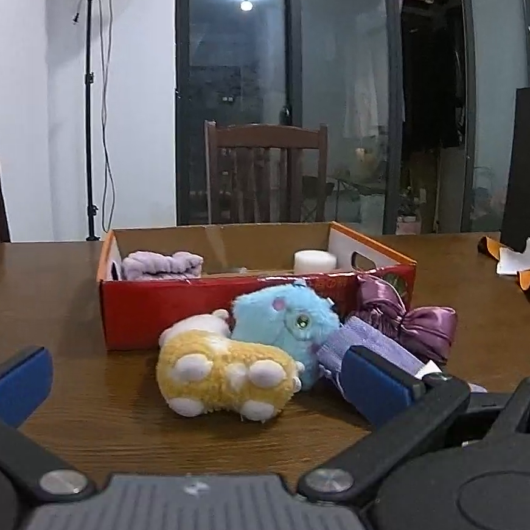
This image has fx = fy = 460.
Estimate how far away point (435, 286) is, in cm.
57.8
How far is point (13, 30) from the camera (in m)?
1.41
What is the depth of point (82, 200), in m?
2.09
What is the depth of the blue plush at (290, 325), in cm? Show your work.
Physical size ≈ 7.5 cm
Edges: (245, 294), (320, 346)
Size in the image = √((320 - 245)² + (346 - 294)²) = 91 px
Distance = focal length × physical size / size in the image = 460 × 7.5 / 91 = 37.9 cm
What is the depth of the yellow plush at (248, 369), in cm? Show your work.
Physical size ≈ 10.2 cm
Edges: (156, 363), (299, 373)
Size in the image = √((299 - 156)² + (373 - 363)²) = 143 px
Distance = focal length × physical size / size in the image = 460 × 10.2 / 143 = 32.8 cm
